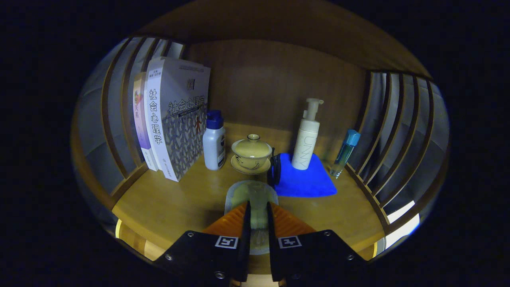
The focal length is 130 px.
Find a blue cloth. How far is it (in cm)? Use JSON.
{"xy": [305, 181], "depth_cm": 24.2}
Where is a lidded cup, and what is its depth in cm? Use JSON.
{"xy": [252, 153], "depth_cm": 24.3}
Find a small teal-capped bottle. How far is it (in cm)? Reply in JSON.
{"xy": [345, 153], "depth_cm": 26.2}
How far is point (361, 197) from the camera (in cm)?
21.7
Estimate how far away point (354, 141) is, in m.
0.235
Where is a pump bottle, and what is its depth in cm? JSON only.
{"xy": [306, 135], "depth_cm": 25.4}
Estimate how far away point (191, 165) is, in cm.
27.0
